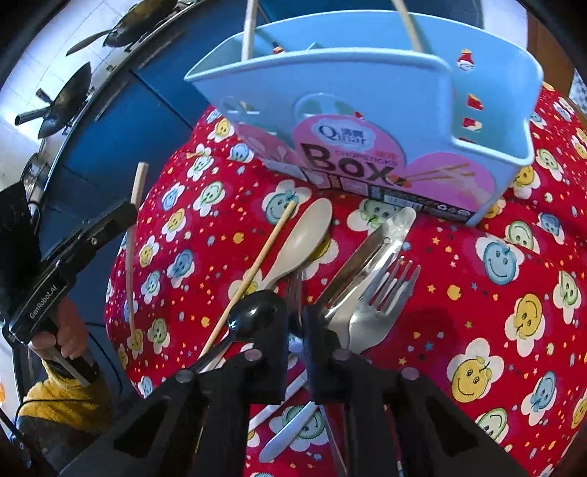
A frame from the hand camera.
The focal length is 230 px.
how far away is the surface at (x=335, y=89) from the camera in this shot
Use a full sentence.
The distance between the lens and the surface at (x=335, y=89) is 6.9 centimetres.
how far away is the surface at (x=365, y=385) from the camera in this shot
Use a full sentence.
The distance between the lens and the surface at (x=365, y=385) is 6.1 centimetres.
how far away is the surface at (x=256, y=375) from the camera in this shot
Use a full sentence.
The distance between the lens and the surface at (x=256, y=375) is 7.1 centimetres.
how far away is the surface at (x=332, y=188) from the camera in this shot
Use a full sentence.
The distance between the lens and the surface at (x=332, y=188) is 15.6 centimetres.
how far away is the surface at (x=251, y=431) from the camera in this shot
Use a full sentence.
The distance between the lens and the surface at (x=251, y=431) is 12.3 centimetres.
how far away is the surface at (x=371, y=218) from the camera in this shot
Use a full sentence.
The distance between the lens and the surface at (x=371, y=218) is 13.9 centimetres.
